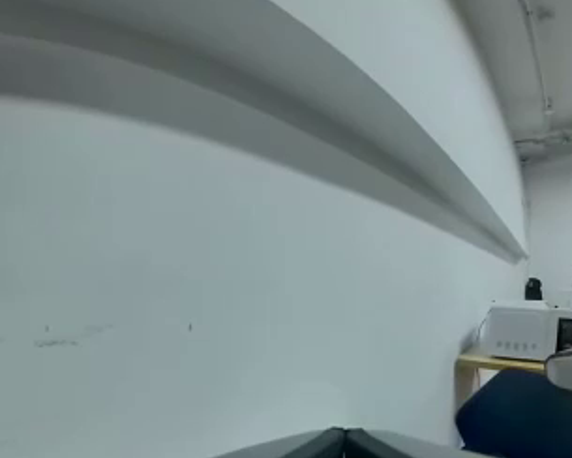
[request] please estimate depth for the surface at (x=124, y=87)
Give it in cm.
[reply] 37.6
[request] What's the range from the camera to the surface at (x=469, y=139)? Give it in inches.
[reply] 39.0
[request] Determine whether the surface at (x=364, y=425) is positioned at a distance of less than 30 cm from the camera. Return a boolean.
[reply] false
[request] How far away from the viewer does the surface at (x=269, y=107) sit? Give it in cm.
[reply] 54.1
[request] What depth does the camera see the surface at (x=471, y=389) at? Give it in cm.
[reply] 126.8
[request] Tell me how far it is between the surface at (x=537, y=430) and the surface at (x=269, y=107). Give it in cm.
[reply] 103.9
